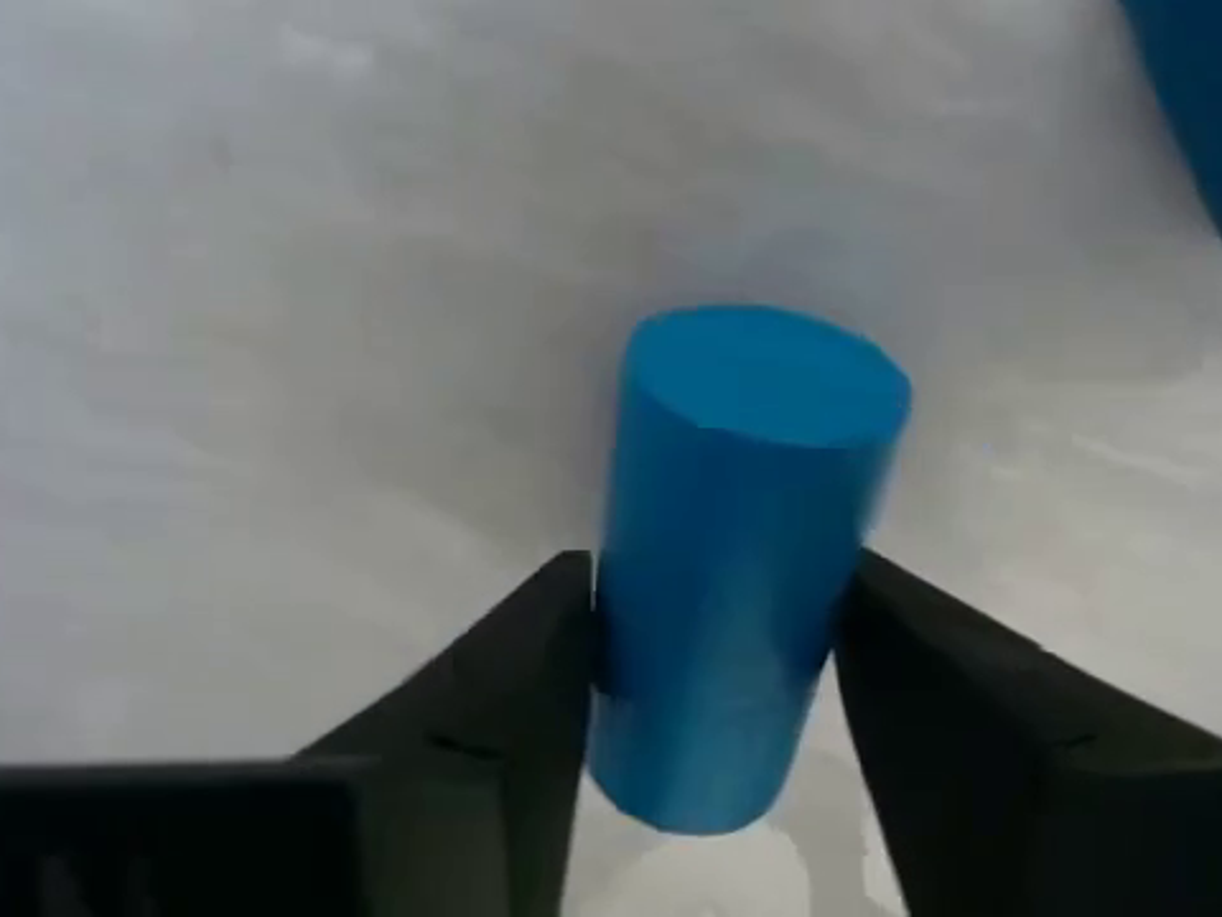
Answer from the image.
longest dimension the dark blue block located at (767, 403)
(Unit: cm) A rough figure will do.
Around 6 cm.
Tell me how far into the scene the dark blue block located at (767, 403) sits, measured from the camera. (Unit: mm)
Around 83 mm.
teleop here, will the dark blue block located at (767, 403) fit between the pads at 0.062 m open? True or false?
True.
